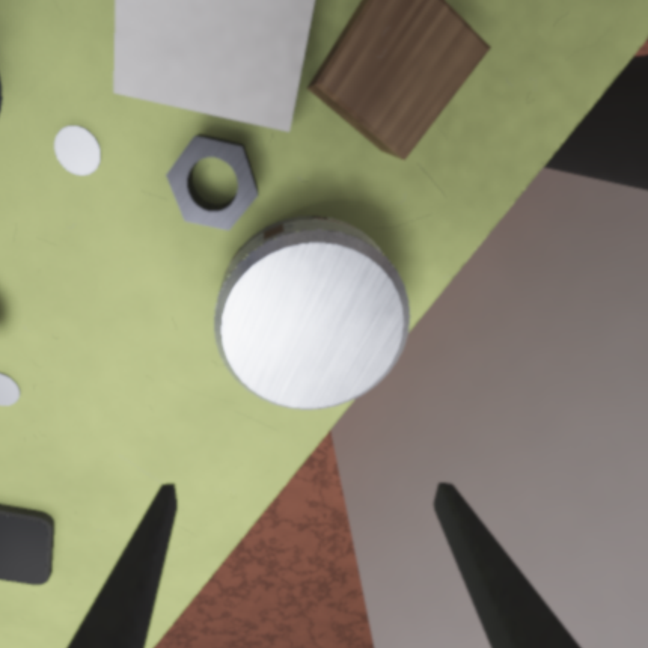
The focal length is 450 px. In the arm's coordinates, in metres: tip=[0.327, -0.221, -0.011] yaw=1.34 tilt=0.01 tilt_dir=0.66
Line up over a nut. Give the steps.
Nut: at (189, 192)
Where the gripper would land: (291, 357)
Error right in the image ≈ -0.042 m
Error up in the image ≈ 0.066 m
Image right, in the arm's axes = (cos(yaw), sin(yaw)) = (cos(1.34), sin(1.34)) = (0.229, 0.973)
Image up, in the arm's axes = (-sin(yaw), cos(yaw)) = (-0.973, 0.229)
Move = error right × image right + error up × image up = -0.042 × (0.229, 0.973) + 0.066 × (-0.973, 0.229) = (-0.074, -0.026) m
New position = tip + move = (0.327, -0.221) + (-0.074, -0.026) = (0.253, -0.247) m
Length of the move = √((-0.074)² + (-0.026)²) = 0.078 m
Lined up before the move (within 0.02 m)? 0.078 ≥ 0.02, so no
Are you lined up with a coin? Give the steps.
Coin: at (77, 149)
Where the gripper would land: (291, 357)
Error right in the image ≈ -0.089 m
Error up in the image ≈ 0.080 m
Image right, in the arm's axes = (cos(yaw), sin(yaw)) = (cos(1.34), sin(1.34)) = (0.229, 0.973)
Image up, in the arm's axes = (-sin(yaw), cos(yaw)) = (-0.973, 0.229)
Move = error right × image right + error up × image up = -0.089 × (0.229, 0.973) + 0.080 × (-0.973, 0.229) = (-0.098, -0.068) m
New position = tip + move = (0.327, -0.221) + (-0.098, -0.068) = (0.229, -0.289) m
Length of the move = √((-0.098)² + (-0.068)²) = 0.119 m
Lined up (within 0.02 m)? 0.119 ≥ 0.02, so no
